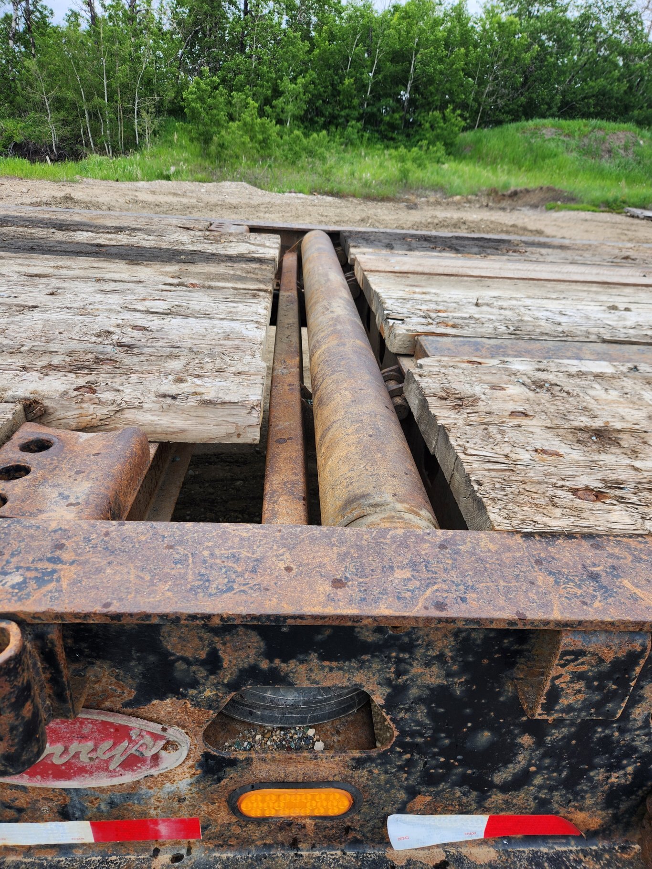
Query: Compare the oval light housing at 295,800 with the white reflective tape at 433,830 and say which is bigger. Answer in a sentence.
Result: Of the oval light housing at 295,800 and the white reflective tape at 433,830, the one you would call bigger is the oval light housing.
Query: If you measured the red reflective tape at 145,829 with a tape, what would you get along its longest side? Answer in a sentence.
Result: The estimated length of the red reflective tape at 145,829 is 6 inches.
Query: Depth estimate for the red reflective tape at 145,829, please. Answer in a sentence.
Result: The camera sees the red reflective tape at 145,829 at a depth of 41 inches.
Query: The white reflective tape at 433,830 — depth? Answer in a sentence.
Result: The estimated depth of the white reflective tape at 433,830 from the camera is 42 inches.
